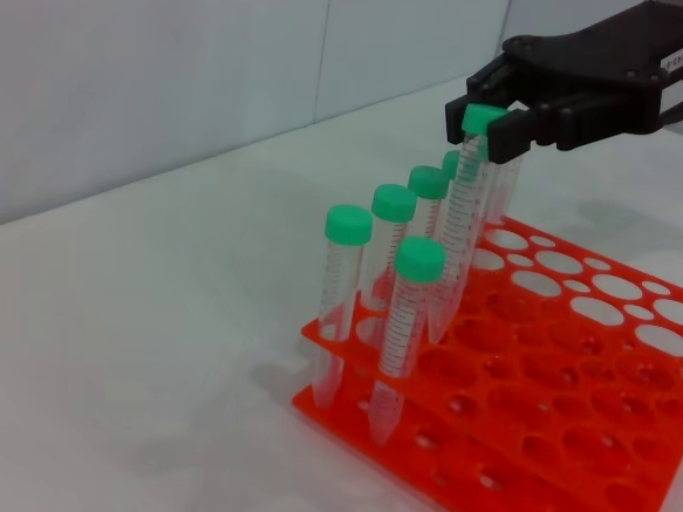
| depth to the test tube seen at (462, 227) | 36.5 cm |
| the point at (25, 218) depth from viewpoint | 49.7 cm |
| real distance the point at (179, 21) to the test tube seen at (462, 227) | 30.0 cm |
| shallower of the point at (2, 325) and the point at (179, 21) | the point at (2, 325) |
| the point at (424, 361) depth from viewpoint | 35.5 cm |
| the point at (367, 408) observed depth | 37.5 cm |
